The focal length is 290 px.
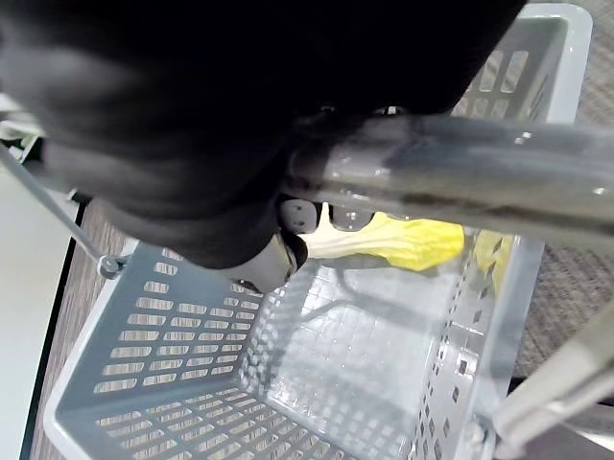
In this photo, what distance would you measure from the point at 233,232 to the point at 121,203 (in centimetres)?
2.4

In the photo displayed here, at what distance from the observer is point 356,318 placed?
34.3cm

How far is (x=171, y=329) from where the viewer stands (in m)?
0.288

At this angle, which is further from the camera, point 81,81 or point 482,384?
point 482,384

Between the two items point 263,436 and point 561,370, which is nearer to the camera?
point 561,370

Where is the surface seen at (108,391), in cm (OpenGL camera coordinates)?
(-16.4, -12.9, -24.8)

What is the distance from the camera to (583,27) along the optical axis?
15.5cm

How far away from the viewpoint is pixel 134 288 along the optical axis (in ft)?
0.832

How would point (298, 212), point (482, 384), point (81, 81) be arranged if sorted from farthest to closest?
1. point (482, 384)
2. point (298, 212)
3. point (81, 81)

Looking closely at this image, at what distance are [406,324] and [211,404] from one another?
0.225 meters

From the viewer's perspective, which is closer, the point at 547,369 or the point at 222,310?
the point at 547,369

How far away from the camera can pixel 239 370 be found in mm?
383

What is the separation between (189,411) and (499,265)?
0.293 meters

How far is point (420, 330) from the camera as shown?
31.2 cm

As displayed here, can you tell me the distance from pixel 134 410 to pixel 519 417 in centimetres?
28.7

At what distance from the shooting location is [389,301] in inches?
13.22

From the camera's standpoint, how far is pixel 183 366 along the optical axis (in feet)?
1.007

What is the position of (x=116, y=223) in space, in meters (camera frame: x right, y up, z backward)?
(-0.044, 0.004, -0.070)

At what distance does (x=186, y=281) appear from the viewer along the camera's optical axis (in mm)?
290

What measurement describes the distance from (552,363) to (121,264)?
281 mm

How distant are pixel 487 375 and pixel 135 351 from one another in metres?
0.270

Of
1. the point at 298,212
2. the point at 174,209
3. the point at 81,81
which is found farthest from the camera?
the point at 298,212

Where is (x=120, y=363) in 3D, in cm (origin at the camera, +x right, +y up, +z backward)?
(-15.5, -10.6, -25.1)
